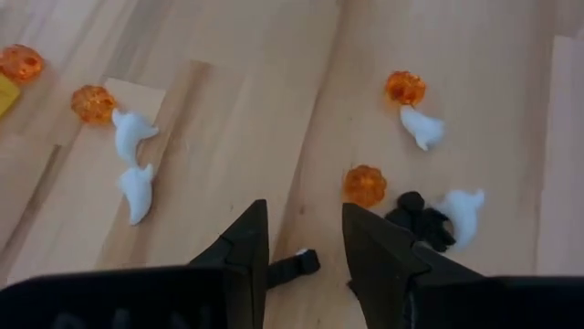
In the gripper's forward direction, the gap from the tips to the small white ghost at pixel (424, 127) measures 67 mm.
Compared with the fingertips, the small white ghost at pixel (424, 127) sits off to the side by 63 mm to the right.
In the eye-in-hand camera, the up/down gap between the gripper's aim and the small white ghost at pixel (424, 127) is 20 mm up.
